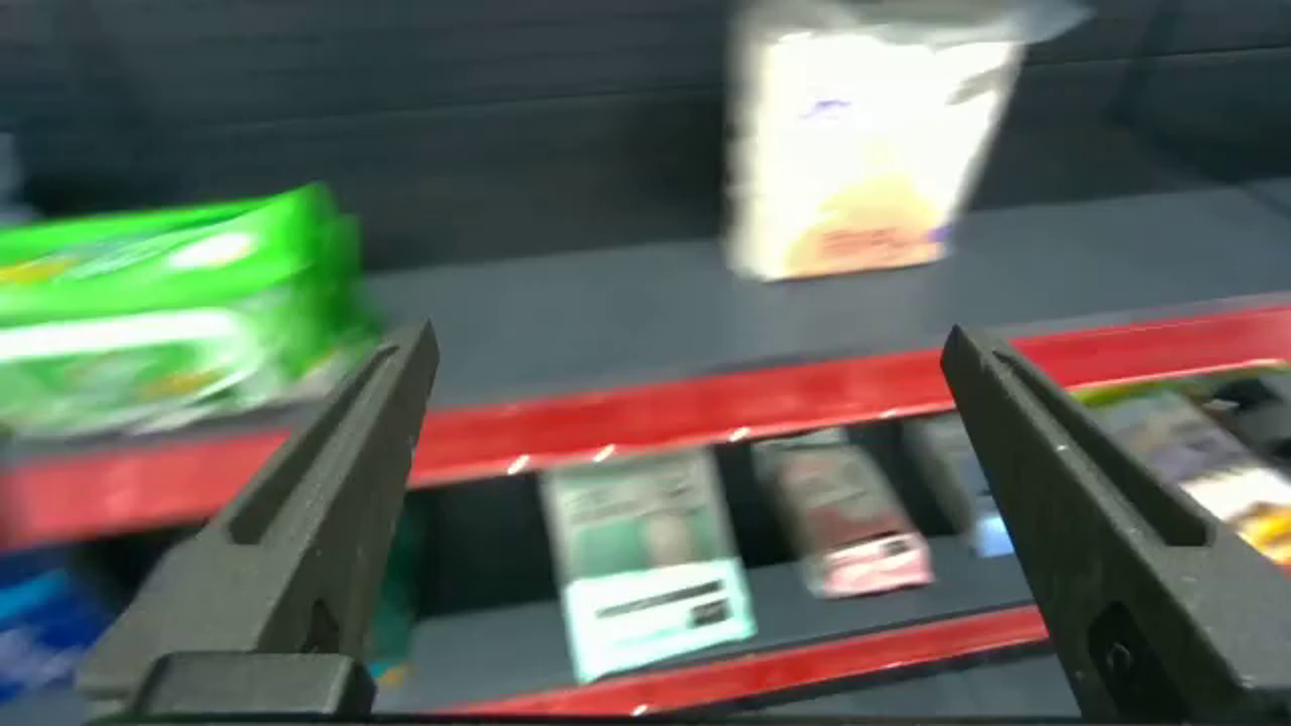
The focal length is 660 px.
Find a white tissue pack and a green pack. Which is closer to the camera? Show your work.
White tissue pack: pixel (868, 132), depth ≈ 37.8 cm
Green pack: pixel (174, 303), depth ≈ 29.9 cm
Depths: 29.9 < 37.8
Closer to the camera: green pack
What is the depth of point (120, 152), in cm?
55.2
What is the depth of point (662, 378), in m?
0.383
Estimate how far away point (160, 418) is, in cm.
35.5
